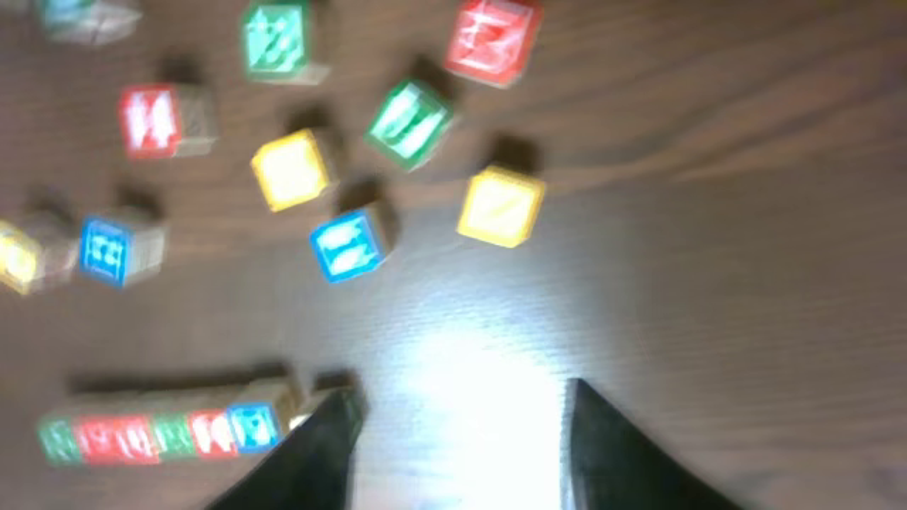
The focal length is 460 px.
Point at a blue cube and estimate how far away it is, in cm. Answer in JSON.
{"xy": [347, 240], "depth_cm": 24.1}
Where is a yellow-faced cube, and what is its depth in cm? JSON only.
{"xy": [505, 193], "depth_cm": 22.1}
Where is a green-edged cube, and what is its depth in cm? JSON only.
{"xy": [281, 34], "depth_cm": 21.8}
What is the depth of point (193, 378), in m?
0.321
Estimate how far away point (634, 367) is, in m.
0.267
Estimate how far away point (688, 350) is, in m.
0.259
